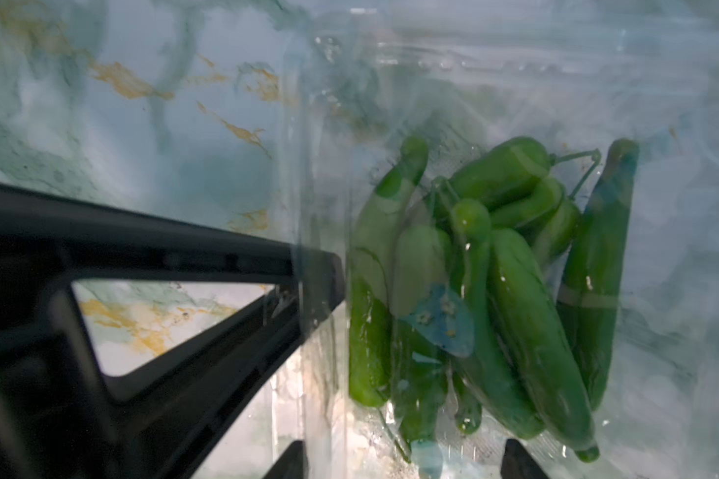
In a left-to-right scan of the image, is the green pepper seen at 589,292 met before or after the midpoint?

After.

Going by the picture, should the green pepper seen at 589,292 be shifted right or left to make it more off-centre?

Right.

